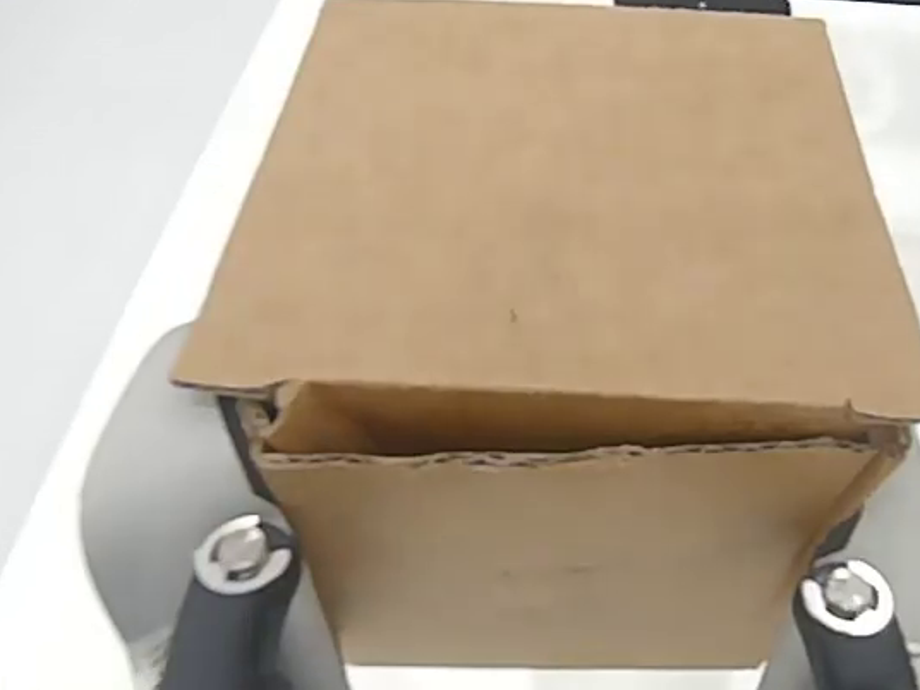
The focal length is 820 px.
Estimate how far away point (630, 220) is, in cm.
10.2
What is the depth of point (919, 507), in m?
0.10
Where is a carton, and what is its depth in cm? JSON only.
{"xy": [543, 277], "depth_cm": 9.6}
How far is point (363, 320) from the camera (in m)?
0.09
